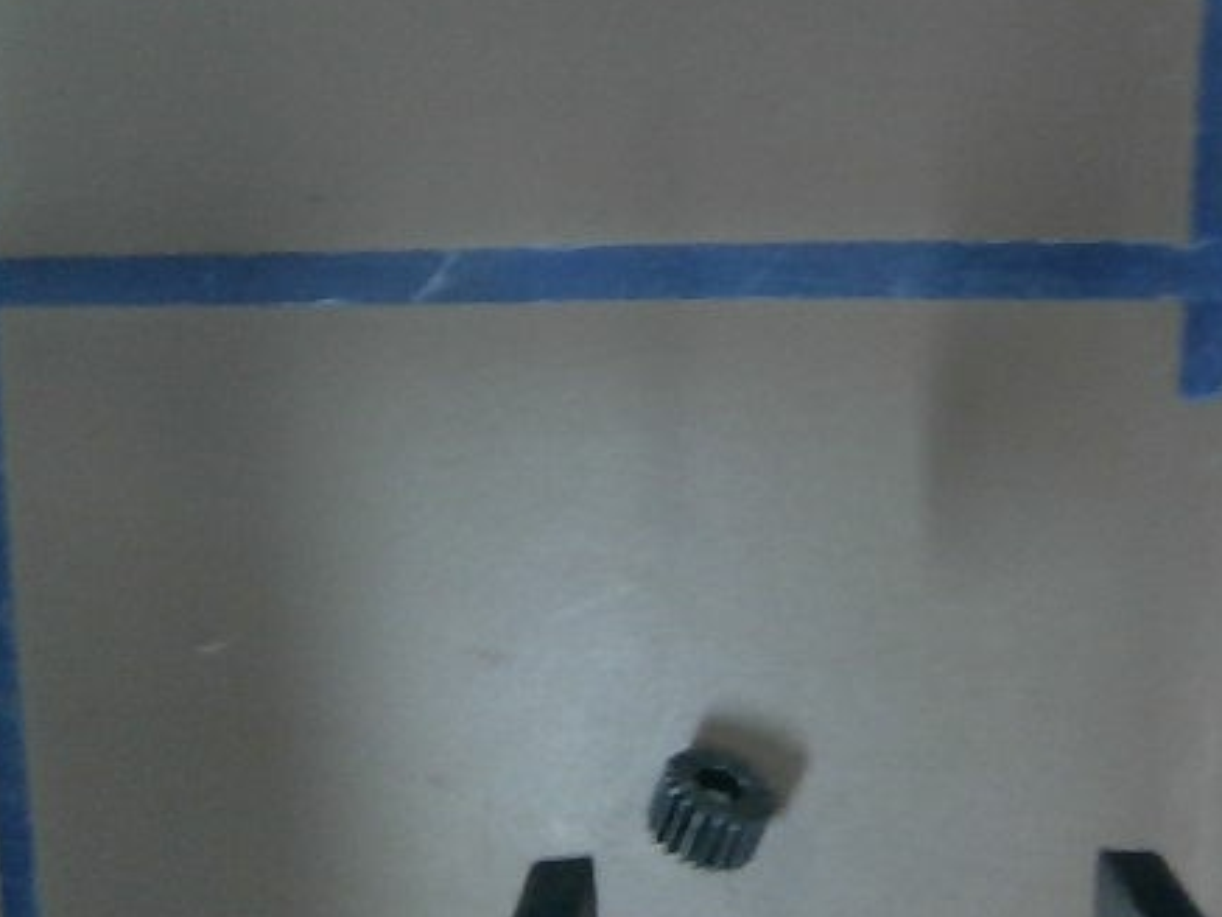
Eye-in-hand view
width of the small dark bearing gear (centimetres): 2.1
